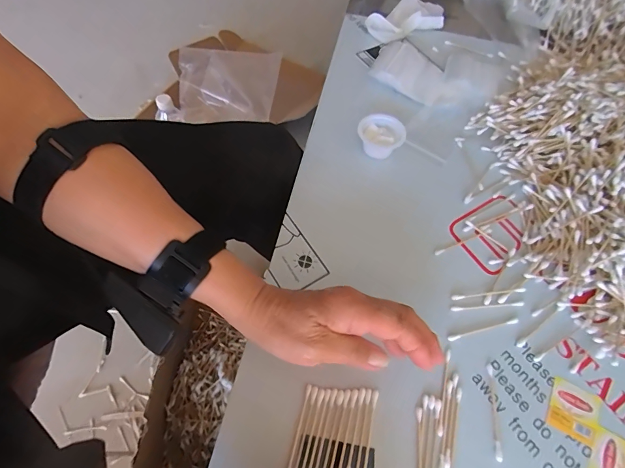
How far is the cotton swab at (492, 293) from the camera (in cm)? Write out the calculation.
Edges: (450, 298), (526, 290)
Actual size ≈ 7.4 cm
Apparent size = √((526 − 450)² + (298 − 290)²) = 76 px
Focal length ≈ 370 px
Depth = focal length × actual size / apparent size = 370 × 7.4 / 76 = 36.0 cm
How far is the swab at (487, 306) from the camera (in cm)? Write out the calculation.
Edges: (450, 309), (524, 303)
Actual size ≈ 7.1 cm
Apparent size = √((524 − 450)² + (309 − 303)²) = 74 px
Depth = focal length × actual size / apparent size = 370 × 7.1 / 74 = 35.5 cm
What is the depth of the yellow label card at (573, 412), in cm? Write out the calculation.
Edges: (549, 399), (598, 424)
Actual size ≈ 4.7 cm
Apparent size = √((598 − 549)² + (424 − 399)²) = 55 px
Depth = focal length × actual size / apparent size = 370 × 4.7 / 55 = 31.6 cm
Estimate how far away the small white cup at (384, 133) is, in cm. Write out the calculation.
Edges: (357, 132), (406, 132)
Actual size ≈ 5.8 cm
Apparent size = 406 − 357 = 49 px
Depth = focal length × actual size / apparent size = 370 × 5.8 / 49 = 43.8 cm
